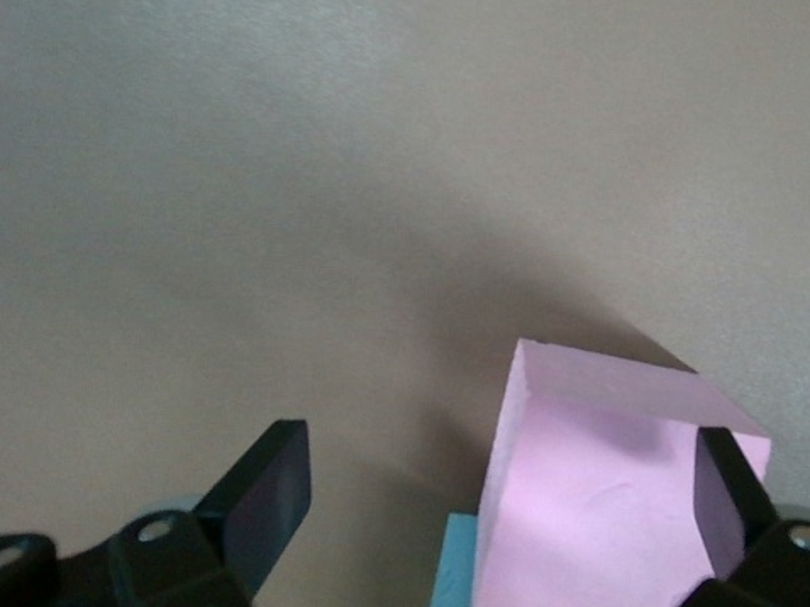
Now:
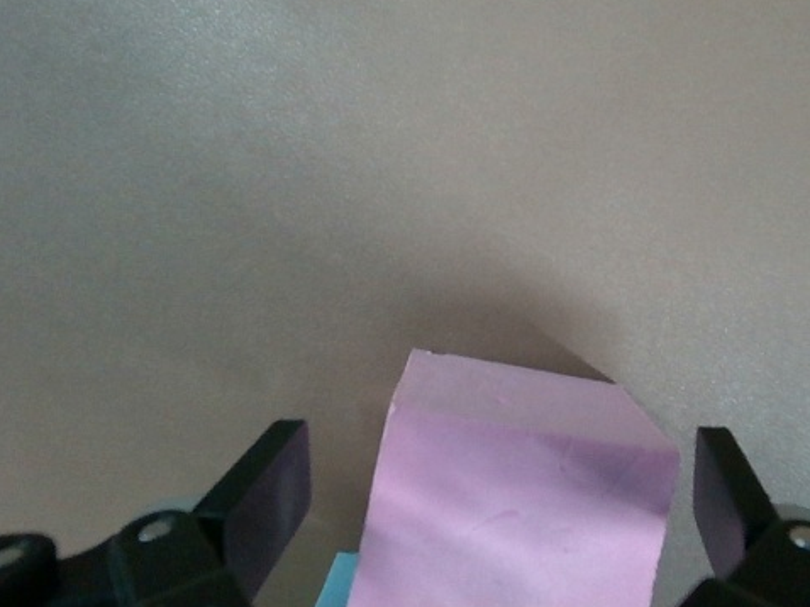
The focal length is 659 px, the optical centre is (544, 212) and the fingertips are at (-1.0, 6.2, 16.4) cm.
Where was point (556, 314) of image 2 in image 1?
[645, 311]
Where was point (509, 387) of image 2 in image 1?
[611, 375]
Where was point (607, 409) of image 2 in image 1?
[699, 397]
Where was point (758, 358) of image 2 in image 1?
out of view
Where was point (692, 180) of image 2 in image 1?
[773, 192]
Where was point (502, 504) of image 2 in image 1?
[616, 477]
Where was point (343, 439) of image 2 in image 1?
[458, 415]
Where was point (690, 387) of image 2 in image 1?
[765, 379]
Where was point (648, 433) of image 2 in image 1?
[738, 418]
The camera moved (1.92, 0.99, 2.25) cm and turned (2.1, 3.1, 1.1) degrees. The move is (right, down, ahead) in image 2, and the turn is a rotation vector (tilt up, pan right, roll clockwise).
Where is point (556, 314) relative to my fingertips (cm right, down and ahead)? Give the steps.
In image 1: (645, 311)
Lens distortion: small
Without the rotation = (645, 311) rotated by (-2.1, -3.1, -1.1) degrees = (611, 333)
Parallax in x = 611 − 556 = 55 px
Pixels from centre = 611 − 544 = 67 px
Depth = (focal length × move right − pixels from centre × move ahead) ÷ parallax = (659 × 1.92 − 67 × 2.25) ÷ 55 = (1265.28 − 150.75) ÷ 55 = 1114.53 ÷ 55 = 20.3 cm
Right of the camera = (x − centre x) × depth ÷ focal length = (556 − 544) × 20.3 ÷ 659 = 0.4 cm
Down from the camera = (y − centre y) × depth ÷ focal length = (314 − 212) × 20.3 ÷ 659 = 3.1 cm
From the fingertips = (right, down, depth) − fingertips = (0.4, 3.1, 20.3) − (-1.0, 6.2, 16.4) = (1.4, -3.1, 3.9) cm
Between the fingers? no
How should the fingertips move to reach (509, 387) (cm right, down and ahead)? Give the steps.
In image 1: (611, 375)
Lens distortion: small
Without the rotation = (611, 375) rotated by (-2.1, -3.1, -1.1) degrees = (579, 399)
Parallax in x = 579 − 509 = 70 px
Pixels from centre = 579 − 544 = 35 px
Depth = (focal length × move right − pixels from centre × move ahead) ÷ parallax = (659 × 1.92 − 35 × 2.25) ÷ 70 = (1265.28 − 78.75) ÷ 70 = 1186.53 ÷ 70 = 17.0 cm
Right of the camera = (x − centre x) × depth ÷ focal length = (509 − 544) × 17.0 ÷ 659 = -0.9 cm
Down from the camera = (y − centre y) × depth ÷ focal length = (387 − 212) × 17.0 ÷ 659 = 4.5 cm
From the fingertips = (right, down, depth) − fingertips = (-0.9, 4.5, 17.0) − (-1.0, 6.2, 16.4) = (0.1, -1.7, 0.6) cm
Between the fingers? maybe
